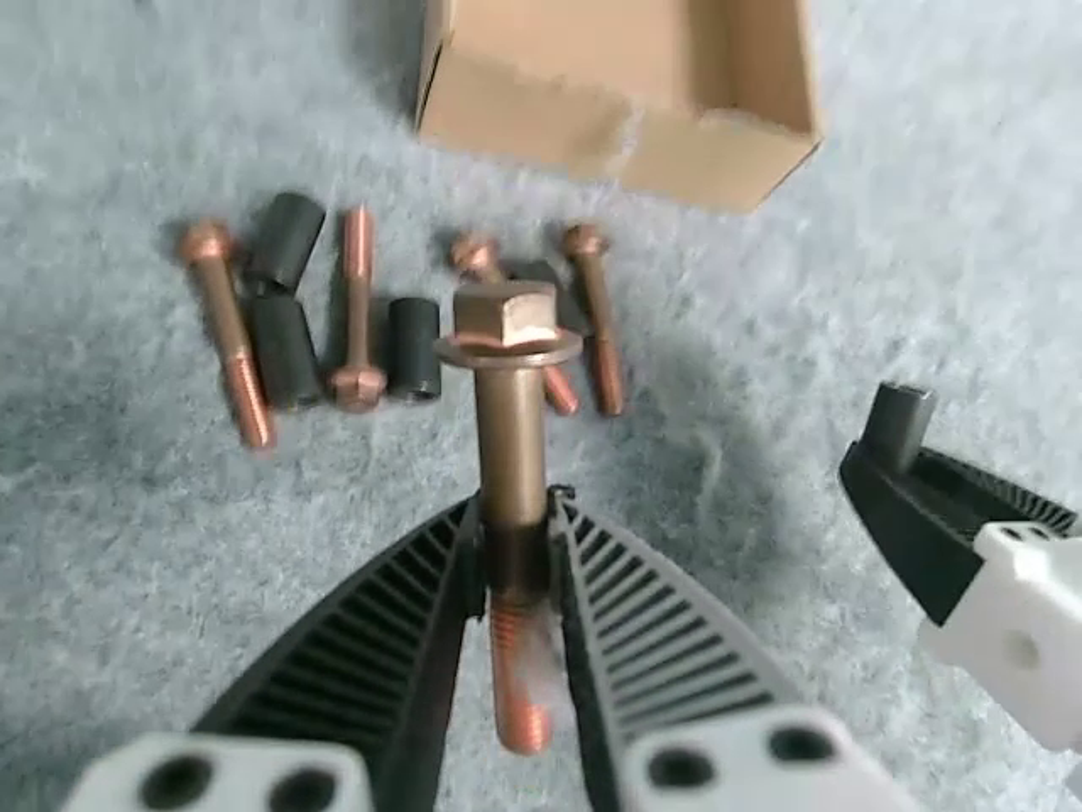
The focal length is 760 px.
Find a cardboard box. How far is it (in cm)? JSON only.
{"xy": [584, 97], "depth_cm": 25.9}
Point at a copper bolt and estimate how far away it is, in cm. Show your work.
Pixel: (205, 246)
Edges: (200, 222), (252, 447)
Size in the image = sqrt((252 - 200)^2 + (447 - 222)^2) = 231 px
Real size ≈ 7.2 cm
Depth = focal length * real size / size in the image = 760 * 7.2 / 231 = 23.7 cm
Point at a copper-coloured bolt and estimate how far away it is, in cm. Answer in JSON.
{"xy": [475, 252], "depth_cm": 26.5}
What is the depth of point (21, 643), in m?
0.20
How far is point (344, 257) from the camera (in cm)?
26.2
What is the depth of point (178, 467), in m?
0.22
